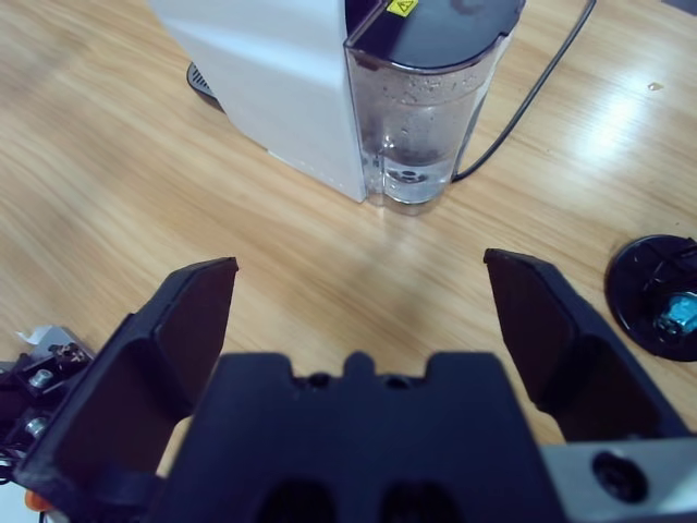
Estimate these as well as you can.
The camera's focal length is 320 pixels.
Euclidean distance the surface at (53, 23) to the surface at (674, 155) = 84.4 cm.
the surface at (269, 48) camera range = 20.1 cm.
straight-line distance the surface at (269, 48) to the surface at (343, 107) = 5.8 cm.
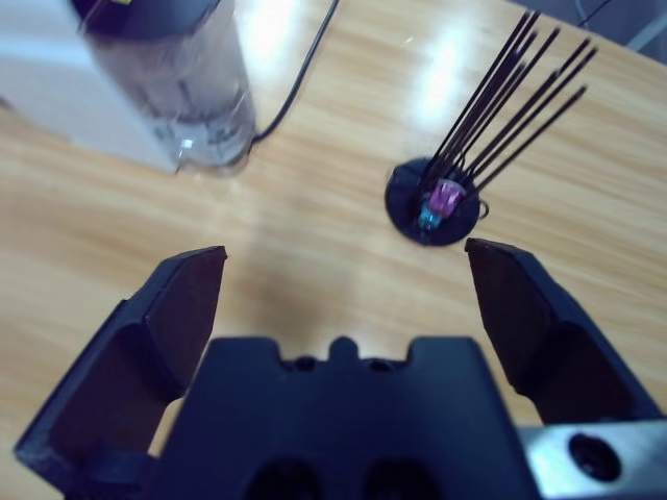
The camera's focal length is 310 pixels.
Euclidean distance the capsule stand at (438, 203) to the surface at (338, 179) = 12.5 cm.
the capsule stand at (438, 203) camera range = 29.0 cm.
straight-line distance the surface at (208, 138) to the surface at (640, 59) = 63.0 cm.
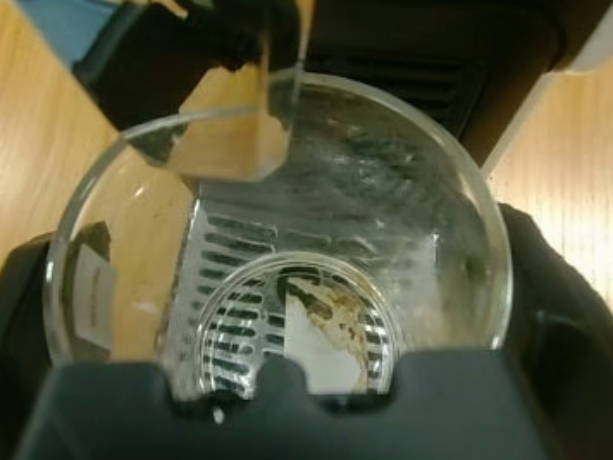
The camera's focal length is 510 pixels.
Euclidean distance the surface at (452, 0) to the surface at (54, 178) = 19.0 cm.
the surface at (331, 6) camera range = 7.4 cm.
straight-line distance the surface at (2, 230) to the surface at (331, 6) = 18.9 cm.
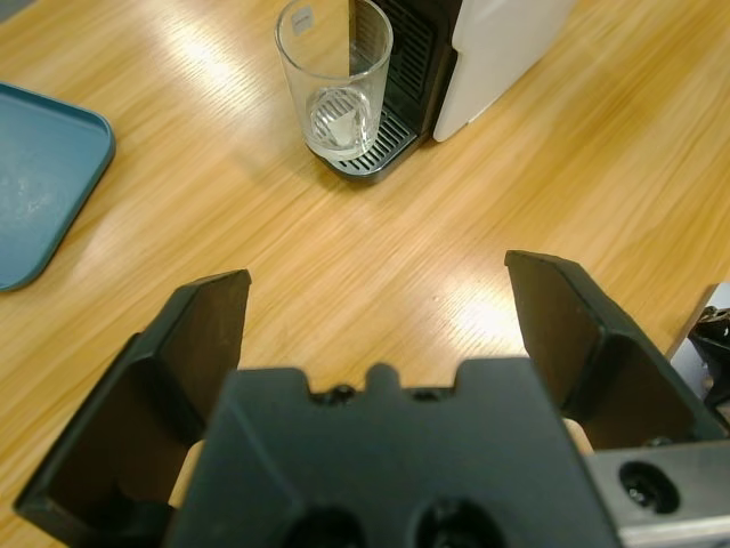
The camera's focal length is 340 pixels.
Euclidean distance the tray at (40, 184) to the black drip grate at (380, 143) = 29.2 cm.
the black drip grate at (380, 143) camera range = 28.7 cm.
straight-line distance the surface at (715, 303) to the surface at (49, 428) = 54.9 cm.
